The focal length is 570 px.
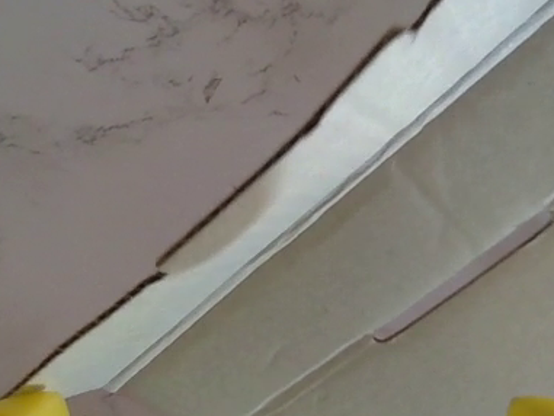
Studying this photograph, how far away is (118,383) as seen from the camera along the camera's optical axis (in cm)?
19.7

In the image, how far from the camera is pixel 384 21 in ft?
1.06

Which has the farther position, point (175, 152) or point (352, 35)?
point (352, 35)

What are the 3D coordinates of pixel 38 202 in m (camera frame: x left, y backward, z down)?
(0.076, -0.182, -0.001)

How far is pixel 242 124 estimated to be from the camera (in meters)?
0.24

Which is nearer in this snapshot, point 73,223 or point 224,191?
point 73,223

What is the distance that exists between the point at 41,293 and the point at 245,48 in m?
0.14

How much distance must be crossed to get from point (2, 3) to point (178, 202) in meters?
0.09

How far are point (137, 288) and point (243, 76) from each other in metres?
0.11

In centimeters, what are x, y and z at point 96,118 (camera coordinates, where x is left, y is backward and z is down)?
(6.3, -20.3, -3.1)

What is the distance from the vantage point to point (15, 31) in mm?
195

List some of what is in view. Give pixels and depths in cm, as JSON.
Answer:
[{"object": "worktop", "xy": [35, 76], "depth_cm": 19.5}]

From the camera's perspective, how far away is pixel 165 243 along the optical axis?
203 millimetres

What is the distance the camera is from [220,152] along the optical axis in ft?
0.75

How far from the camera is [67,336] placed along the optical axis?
0.573 feet

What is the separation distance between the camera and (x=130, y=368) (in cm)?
20.0

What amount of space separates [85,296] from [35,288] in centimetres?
1.5

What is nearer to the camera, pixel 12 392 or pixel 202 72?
pixel 12 392
